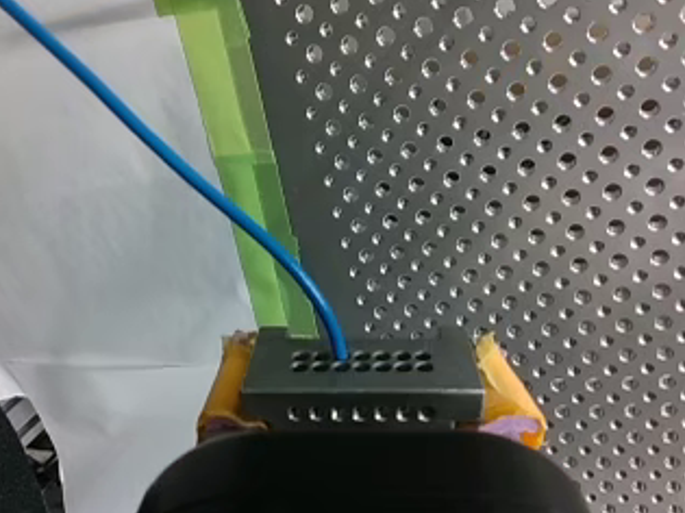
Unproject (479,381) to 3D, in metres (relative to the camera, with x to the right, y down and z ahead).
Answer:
(0.023, 0.021, 0.108)

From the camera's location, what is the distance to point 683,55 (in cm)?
30.5

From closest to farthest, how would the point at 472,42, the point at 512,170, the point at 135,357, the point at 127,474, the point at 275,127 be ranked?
the point at 472,42 < the point at 512,170 < the point at 275,127 < the point at 135,357 < the point at 127,474

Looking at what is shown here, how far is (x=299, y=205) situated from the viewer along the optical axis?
39.7 cm

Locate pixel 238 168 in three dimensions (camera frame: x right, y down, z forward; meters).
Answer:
(-0.063, -0.053, 0.398)

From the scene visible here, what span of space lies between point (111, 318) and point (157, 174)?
142mm

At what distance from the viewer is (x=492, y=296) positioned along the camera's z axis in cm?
38.6

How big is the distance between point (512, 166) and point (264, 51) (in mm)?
148

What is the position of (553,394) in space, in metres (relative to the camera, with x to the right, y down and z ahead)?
(0.131, 0.086, 0.404)

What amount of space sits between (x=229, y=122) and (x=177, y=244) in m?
0.102

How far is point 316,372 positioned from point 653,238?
11.40 inches

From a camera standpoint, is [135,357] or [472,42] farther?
[135,357]

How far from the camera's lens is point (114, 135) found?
0.421 meters

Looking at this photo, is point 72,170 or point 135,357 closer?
point 72,170

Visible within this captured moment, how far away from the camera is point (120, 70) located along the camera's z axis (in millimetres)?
395

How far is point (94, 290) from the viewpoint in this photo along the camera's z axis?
19.56 inches

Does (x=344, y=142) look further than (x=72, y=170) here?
No

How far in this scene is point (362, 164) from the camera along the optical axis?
37.3cm

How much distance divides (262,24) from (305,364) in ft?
0.929

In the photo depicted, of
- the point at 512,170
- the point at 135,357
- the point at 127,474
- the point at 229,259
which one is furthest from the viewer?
the point at 127,474

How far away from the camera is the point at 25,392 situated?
0.596 metres

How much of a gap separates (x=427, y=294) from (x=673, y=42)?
0.185 metres

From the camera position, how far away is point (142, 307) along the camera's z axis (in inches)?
19.13
